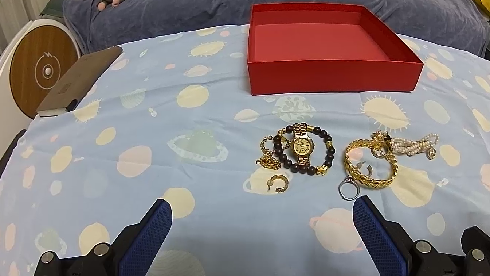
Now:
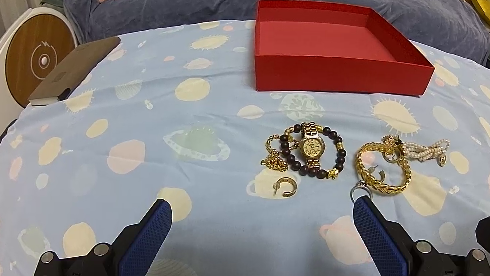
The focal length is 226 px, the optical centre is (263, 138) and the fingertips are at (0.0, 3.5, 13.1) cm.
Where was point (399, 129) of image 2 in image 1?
[388, 125]
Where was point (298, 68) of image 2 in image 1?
[289, 72]
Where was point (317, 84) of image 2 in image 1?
[309, 86]
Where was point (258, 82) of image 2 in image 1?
[252, 87]
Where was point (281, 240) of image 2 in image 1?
[275, 231]
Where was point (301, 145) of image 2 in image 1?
[292, 145]
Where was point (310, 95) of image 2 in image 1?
[302, 96]
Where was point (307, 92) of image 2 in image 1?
[300, 93]
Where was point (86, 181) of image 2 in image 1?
[98, 186]
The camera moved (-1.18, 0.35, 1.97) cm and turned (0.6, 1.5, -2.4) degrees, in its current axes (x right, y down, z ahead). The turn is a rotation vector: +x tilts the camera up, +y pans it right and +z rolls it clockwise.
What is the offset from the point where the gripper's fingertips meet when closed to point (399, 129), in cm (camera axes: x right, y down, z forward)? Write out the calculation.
Match in image 1: (388, 125)
Lens distortion: too large to triangulate
Depth by eye ≈ 22.2 cm
Right of the camera ≈ 15.3 cm
Down from the camera ≈ -1.0 cm
From the fingertips = (right, down, depth) − fingertips = (15.3, -1.0, 22.2) − (0.0, 3.5, 13.1) = (15.3, -4.5, 9.1) cm
Would closing now pinch that exact spot? no
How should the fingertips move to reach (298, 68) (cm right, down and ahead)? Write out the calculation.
Match in image 1: (289, 72)
Lens distortion: too large to triangulate
Depth by eye ≈ 23.9 cm
Right of the camera ≈ 3.9 cm
Down from the camera ≈ -7.7 cm
From the fingertips = (right, down, depth) − fingertips = (3.9, -7.7, 23.9) − (0.0, 3.5, 13.1) = (3.9, -11.2, 10.8) cm
Would closing now pinch that exact spot? no
